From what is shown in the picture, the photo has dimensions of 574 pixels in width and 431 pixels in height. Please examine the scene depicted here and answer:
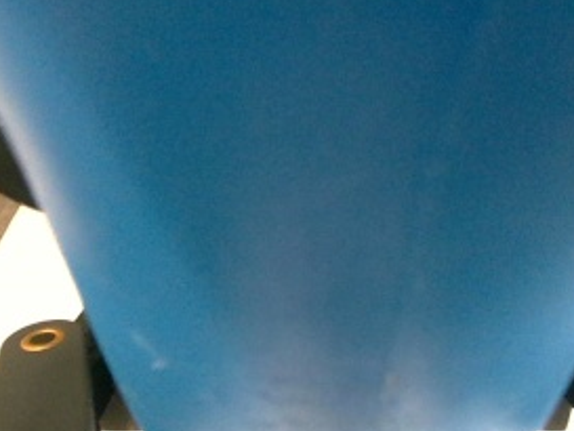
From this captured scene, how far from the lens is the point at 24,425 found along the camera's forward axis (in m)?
0.057

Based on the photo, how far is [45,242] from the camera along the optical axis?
4.163 feet

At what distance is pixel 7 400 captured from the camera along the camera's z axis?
6.0 cm

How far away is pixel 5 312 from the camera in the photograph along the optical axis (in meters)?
1.101
